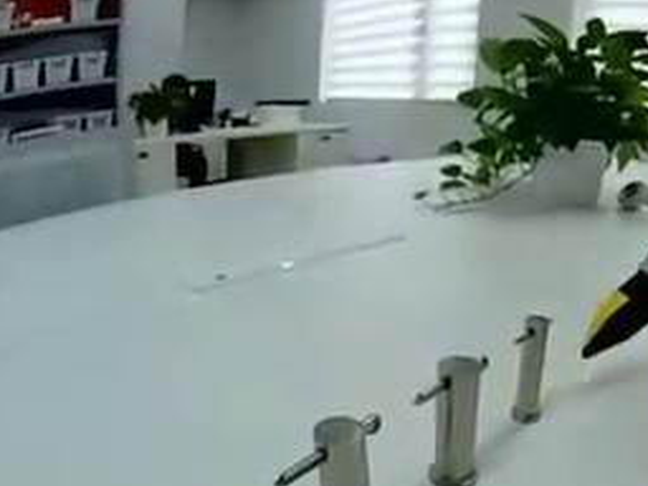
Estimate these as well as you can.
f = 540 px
From where this photo was taken, how far away is the spot at pixel (x=251, y=125)?
(A) 3.75 meters (B) 2.67 meters (C) 5.26 meters

(A) 3.75 meters

From where this photo was taken, how far away is the spot at pixel (x=348, y=46)?
(A) 4.05 meters (B) 7.87 meters

(A) 4.05 meters

From where this photo was taken, how far away is the spot at pixel (x=196, y=279)?
(A) 1.17 meters (B) 0.56 meters (C) 1.71 meters (D) 0.81 meters

(B) 0.56 meters

From where this photo was taken, how far away is the spot at pixel (x=231, y=203)?
(A) 0.44 meters (B) 0.95 meters

(B) 0.95 meters

From where this photo was taken, how far away is the spot at pixel (x=261, y=391)?
(A) 0.17 meters (B) 0.33 meters

(B) 0.33 meters

From where this photo was taken, how far away is the spot at pixel (x=411, y=117)?
(A) 10.70 meters (B) 6.16 meters (C) 18.57 meters (D) 3.55 meters

(D) 3.55 meters

